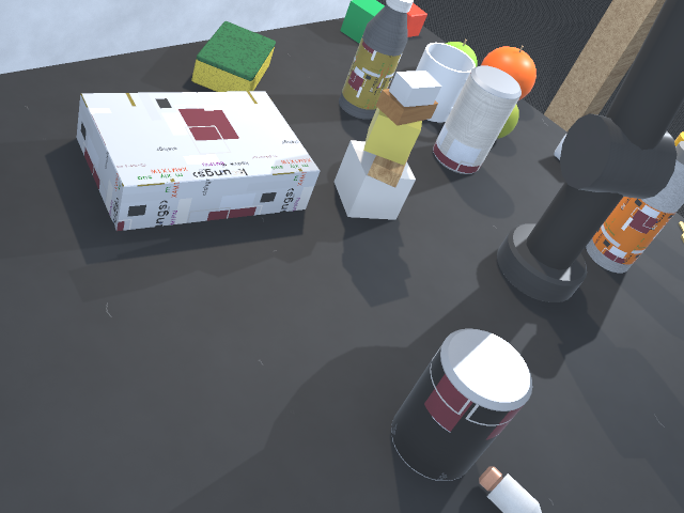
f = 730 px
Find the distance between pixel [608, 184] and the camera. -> about 0.688 metres
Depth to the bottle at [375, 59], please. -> about 0.881 metres
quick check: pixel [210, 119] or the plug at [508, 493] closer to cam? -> the plug at [508, 493]
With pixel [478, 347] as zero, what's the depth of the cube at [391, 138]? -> about 0.189 metres
